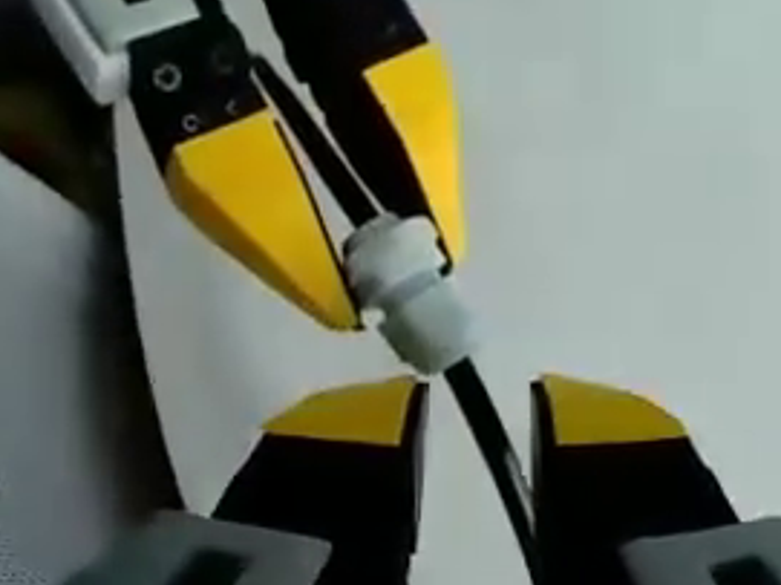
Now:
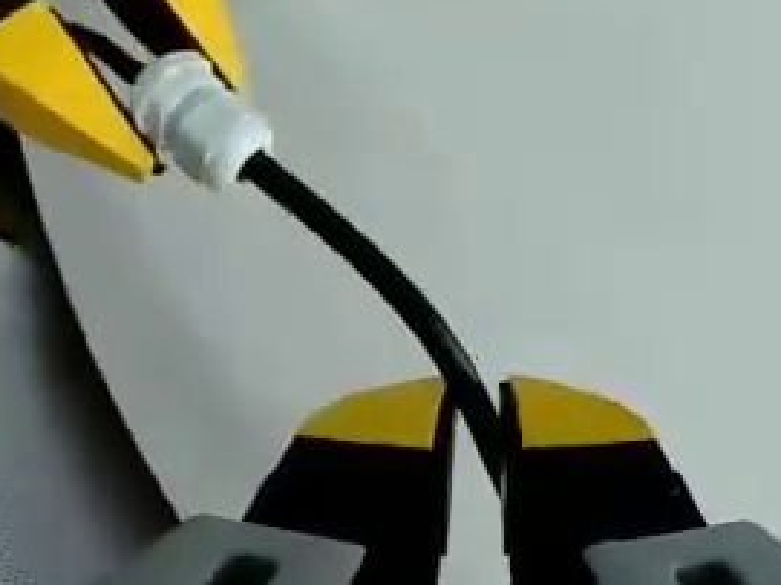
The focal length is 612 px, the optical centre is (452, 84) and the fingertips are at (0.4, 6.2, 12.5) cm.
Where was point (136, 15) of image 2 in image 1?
[363, 151]
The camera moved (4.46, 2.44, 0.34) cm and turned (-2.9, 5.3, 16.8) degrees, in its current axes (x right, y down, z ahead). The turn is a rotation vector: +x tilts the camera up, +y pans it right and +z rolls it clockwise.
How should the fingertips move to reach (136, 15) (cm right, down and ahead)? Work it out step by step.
In image 1: (363, 151)
Lens distortion: too large to triangulate
Estimated depth ≈ 13.4 cm
Right of the camera ≈ -7.7 cm
Down from the camera ≈ -1.7 cm
From the fingertips = (right, down, depth) − fingertips = (-7.7, -1.7, 13.4) − (0.4, 6.2, 12.5) = (-8.1, -7.9, 0.9) cm
Would the fingertips close on that exact spot? no
